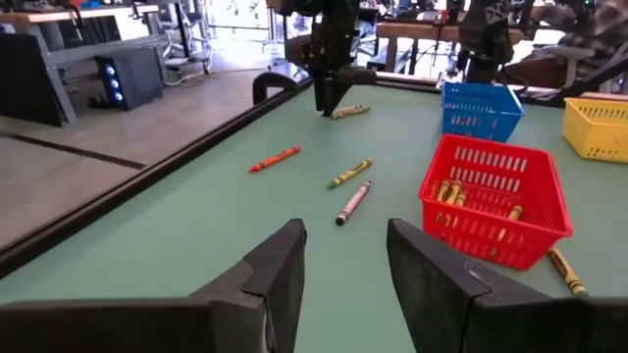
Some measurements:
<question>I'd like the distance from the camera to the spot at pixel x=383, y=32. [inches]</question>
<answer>76.4</answer>
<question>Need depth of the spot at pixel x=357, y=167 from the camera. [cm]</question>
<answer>43.0</answer>
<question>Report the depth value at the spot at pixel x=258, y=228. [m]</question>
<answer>0.347</answer>
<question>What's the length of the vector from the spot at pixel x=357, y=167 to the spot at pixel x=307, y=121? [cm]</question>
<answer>18.6</answer>
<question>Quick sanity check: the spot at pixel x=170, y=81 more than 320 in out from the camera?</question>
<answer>No.</answer>
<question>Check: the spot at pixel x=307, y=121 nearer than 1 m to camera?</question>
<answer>Yes.</answer>
